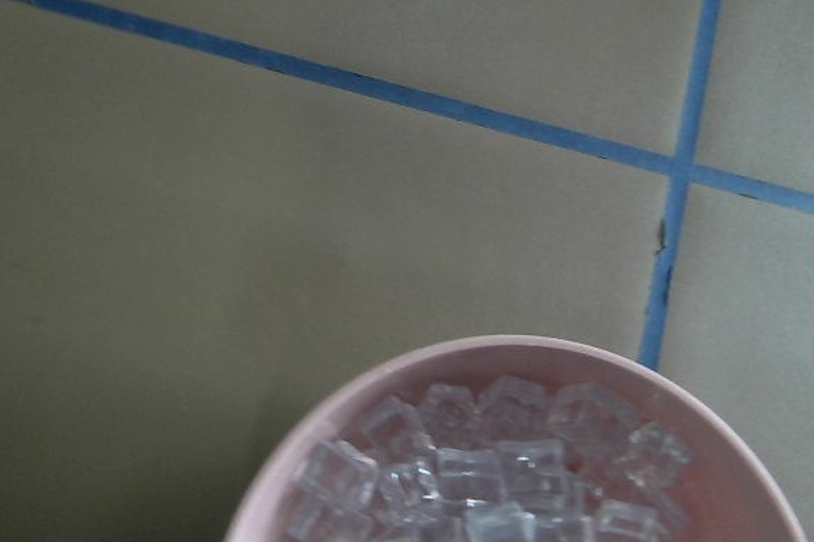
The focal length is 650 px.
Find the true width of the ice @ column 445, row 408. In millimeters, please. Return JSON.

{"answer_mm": 23}

